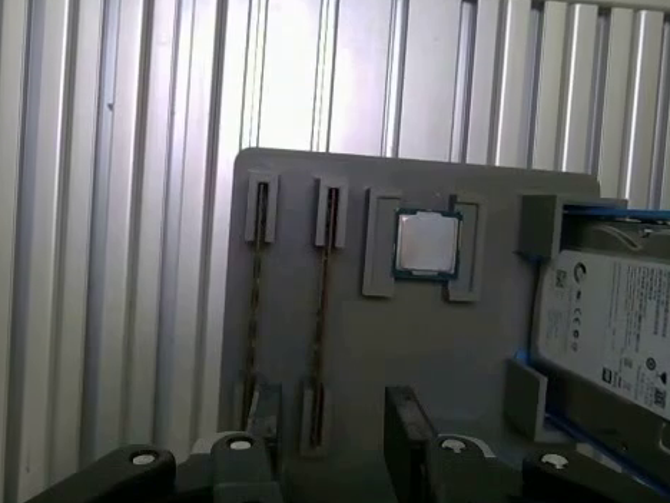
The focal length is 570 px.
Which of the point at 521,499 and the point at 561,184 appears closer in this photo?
the point at 521,499

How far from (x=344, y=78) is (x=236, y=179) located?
0.08m

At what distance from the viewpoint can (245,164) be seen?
0.30 m

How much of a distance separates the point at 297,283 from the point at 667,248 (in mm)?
170

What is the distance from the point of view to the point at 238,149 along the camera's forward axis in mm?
306

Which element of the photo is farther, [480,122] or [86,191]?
[480,122]

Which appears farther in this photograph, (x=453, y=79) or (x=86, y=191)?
(x=453, y=79)

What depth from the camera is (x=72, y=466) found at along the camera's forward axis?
30.7 centimetres

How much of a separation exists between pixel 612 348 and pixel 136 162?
250mm

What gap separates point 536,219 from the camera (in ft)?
0.99

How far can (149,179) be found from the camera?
0.30 metres

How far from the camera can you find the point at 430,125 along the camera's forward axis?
0.32m

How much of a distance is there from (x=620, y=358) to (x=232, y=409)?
0.19 meters

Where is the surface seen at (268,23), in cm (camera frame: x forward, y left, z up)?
(30.3, 3.7, 12.5)

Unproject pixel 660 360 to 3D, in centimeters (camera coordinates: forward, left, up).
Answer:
(22.9, -12.6, -4.2)

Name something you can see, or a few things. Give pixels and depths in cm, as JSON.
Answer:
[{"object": "ribbed aluminium table", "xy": [52, 237], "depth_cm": 29.7}, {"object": "ram", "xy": [322, 308], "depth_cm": 30.6}, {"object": "square silver CPU", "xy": [423, 242], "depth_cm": 30.4}, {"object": "silver hard drive", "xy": [623, 328], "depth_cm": 25.0}]

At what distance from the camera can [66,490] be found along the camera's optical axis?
91 mm

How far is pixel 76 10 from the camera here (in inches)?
11.39
